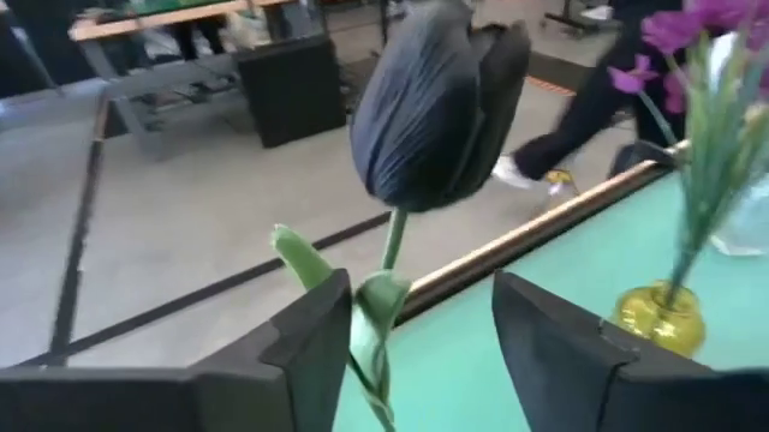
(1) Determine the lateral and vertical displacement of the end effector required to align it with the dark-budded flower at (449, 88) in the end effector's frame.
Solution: right 0.5 cm / up 5.3 cm
